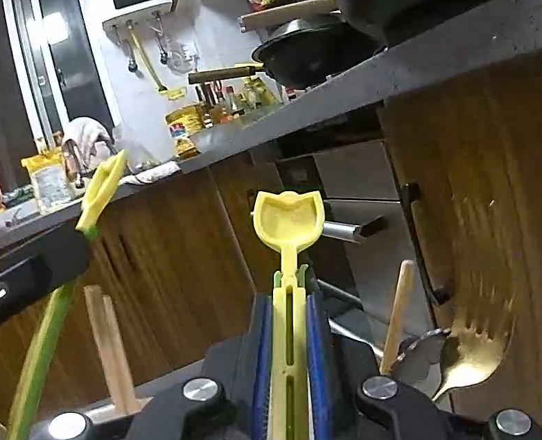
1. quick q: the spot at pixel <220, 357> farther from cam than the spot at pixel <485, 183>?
no
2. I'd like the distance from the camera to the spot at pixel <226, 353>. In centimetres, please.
9.4
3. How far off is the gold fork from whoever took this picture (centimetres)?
11.7
